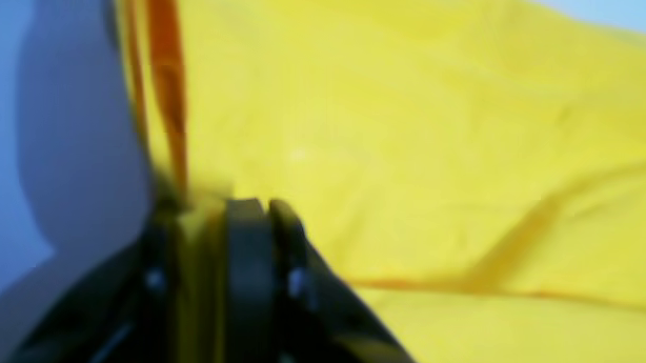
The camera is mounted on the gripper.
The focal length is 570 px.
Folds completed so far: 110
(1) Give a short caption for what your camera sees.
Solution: Black gripper at a yellow cloth
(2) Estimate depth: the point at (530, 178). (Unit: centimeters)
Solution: The camera is 16.7cm from the point at (530, 178).
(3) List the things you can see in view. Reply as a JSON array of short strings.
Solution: ["yellow cloth", "black gripper fingers", "pale bluish-grey surface"]
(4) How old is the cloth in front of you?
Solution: I can't tell how old the cloth is from a photo.
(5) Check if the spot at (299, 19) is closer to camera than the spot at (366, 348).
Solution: No
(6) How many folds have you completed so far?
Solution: I have completed 110 folds so far.
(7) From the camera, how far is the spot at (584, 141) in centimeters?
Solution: Roughly 17.5cm from the viewpoint.
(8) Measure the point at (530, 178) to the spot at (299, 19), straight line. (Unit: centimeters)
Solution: Roughly 7.5cm in a straight line.
